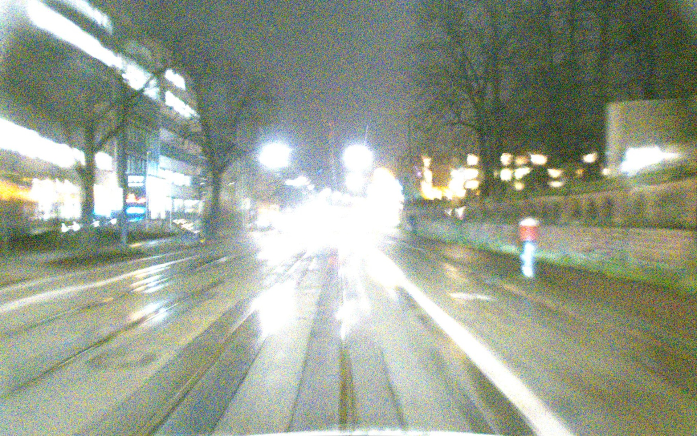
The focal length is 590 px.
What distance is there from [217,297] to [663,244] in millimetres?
9047

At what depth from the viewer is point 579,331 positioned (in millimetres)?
8149

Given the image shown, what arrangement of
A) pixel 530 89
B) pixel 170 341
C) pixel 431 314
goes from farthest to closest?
pixel 530 89
pixel 431 314
pixel 170 341

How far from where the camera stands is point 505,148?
35798 millimetres

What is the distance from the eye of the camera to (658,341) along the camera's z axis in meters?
7.45

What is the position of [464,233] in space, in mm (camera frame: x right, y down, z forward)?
(5846, 984, 31079)

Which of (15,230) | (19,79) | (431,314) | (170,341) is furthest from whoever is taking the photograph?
(15,230)

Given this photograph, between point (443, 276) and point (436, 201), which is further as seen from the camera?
point (436, 201)

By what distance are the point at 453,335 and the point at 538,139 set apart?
23.3 meters

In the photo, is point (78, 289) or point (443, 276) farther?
point (443, 276)

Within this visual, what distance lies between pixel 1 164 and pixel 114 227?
24.9ft

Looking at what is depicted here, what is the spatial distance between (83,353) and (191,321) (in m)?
2.00

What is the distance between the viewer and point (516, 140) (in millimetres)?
28984

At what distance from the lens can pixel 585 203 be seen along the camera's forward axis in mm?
15900

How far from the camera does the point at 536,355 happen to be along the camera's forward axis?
6.71 meters

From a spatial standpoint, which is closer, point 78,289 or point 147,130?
point 78,289

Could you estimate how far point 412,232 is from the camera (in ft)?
154

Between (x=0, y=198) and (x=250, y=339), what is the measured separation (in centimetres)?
3326

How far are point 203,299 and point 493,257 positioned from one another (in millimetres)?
12115

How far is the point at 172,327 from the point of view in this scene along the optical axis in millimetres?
8212

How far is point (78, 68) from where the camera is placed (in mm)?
19736

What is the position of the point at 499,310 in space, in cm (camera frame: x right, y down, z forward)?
(249, 157, 1005)

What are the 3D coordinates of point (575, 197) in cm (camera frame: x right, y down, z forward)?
(623, -46, 1653)
